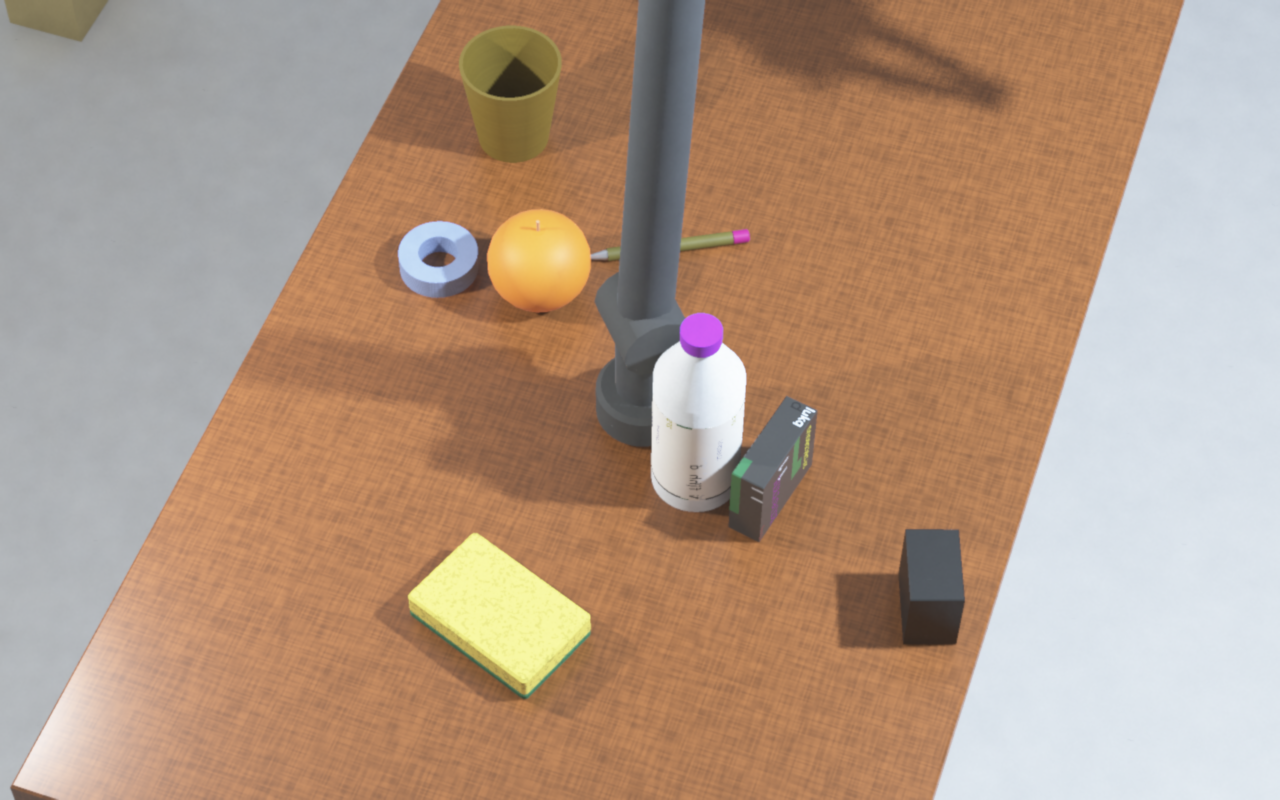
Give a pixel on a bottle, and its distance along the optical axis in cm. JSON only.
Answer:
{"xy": [697, 417], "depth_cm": 190.4}

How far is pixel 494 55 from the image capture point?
7.186 feet

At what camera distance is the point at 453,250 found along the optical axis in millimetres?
2141

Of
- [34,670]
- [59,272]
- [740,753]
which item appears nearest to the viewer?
[740,753]

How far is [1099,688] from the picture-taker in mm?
2968

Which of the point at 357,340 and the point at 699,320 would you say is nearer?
the point at 699,320

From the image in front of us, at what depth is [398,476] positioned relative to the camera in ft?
6.622

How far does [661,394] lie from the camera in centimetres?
190.8

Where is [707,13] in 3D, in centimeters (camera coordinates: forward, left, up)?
(231.0, -5.9, 33.6)

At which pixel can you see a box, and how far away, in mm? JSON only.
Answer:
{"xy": [931, 586], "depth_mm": 1891}

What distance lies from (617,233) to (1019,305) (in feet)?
1.080

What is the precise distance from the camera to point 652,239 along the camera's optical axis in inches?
73.21

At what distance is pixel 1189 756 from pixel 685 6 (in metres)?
1.506

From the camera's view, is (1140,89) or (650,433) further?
(1140,89)

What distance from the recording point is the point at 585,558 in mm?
1976

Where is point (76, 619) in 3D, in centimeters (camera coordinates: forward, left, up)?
(301.2, 63.8, -24.9)

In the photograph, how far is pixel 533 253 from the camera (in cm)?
205.7

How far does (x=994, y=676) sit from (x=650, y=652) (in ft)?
3.692

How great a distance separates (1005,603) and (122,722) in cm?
138.6
